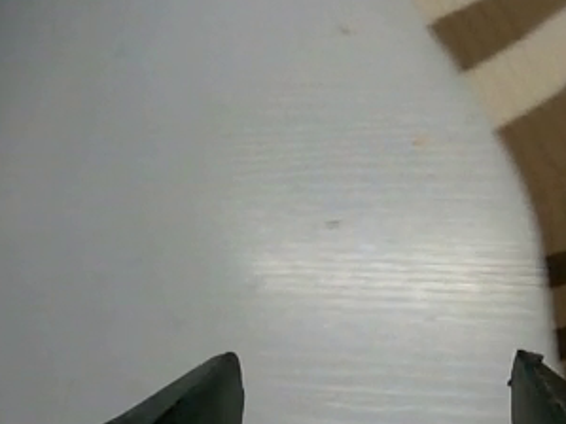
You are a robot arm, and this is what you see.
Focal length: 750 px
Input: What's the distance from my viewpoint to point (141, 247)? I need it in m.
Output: Roughly 0.317 m.
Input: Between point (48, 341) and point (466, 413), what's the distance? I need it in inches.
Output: Roughly 7.2 in.
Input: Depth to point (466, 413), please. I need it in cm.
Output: Roughly 24.1 cm.
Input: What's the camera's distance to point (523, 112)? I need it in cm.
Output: Roughly 24.7 cm.
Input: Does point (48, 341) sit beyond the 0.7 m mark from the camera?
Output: No.
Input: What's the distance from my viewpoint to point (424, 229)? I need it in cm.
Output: Roughly 26.1 cm.
